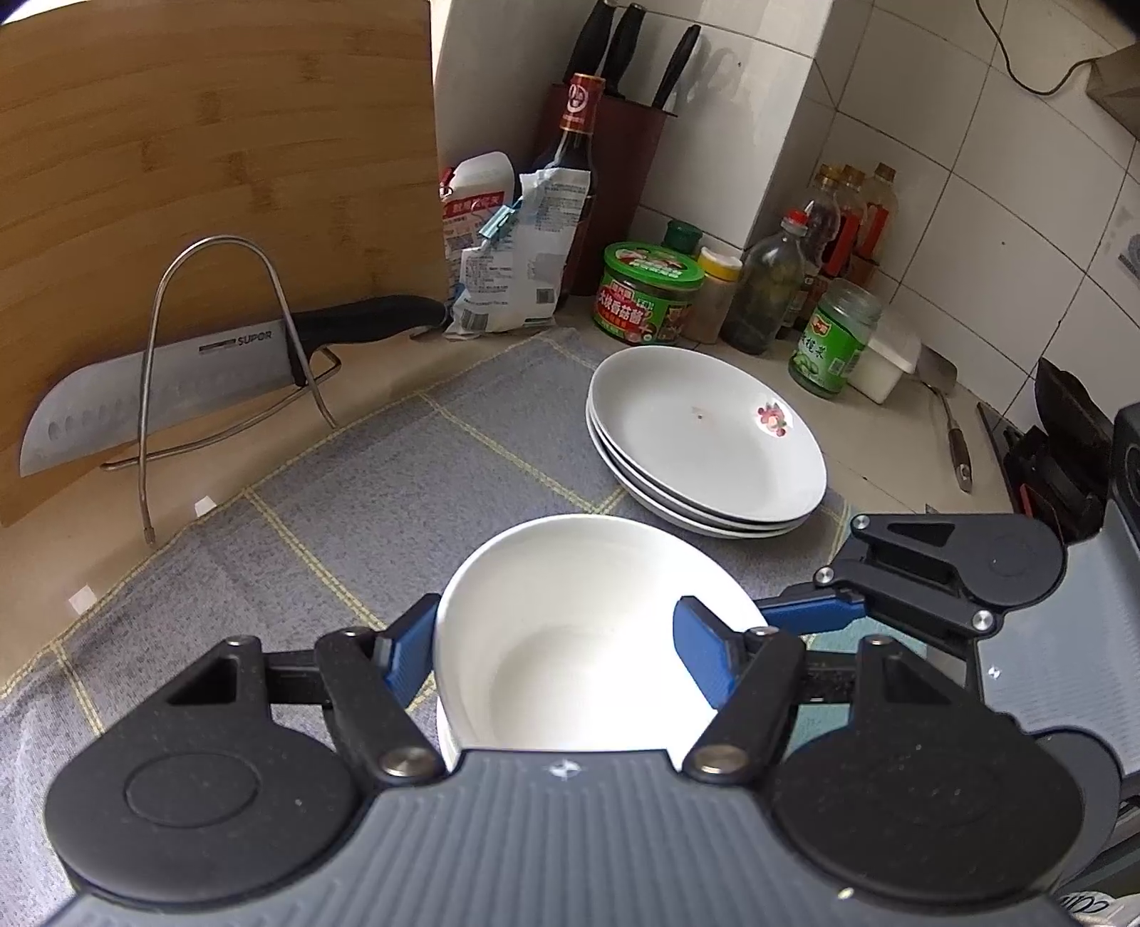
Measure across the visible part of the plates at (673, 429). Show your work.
Real span ≈ 17.3 cm
Edges: (589, 383), (817, 508)
Span in the image = √((817 - 589)² + (508 - 383)²) = 260 px
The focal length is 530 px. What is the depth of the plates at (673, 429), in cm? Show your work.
Distance = focal length × real span / span in the image = 530 × 17.3 / 260 = 35.3 cm
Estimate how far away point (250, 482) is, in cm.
27.7
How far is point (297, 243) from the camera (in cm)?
26.2
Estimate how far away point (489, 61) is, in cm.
37.2
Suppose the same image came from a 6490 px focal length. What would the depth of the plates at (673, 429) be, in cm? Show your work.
Distance = focal length × real span / span in the image = 6490 × 17.3 / 260 = 431.8 cm
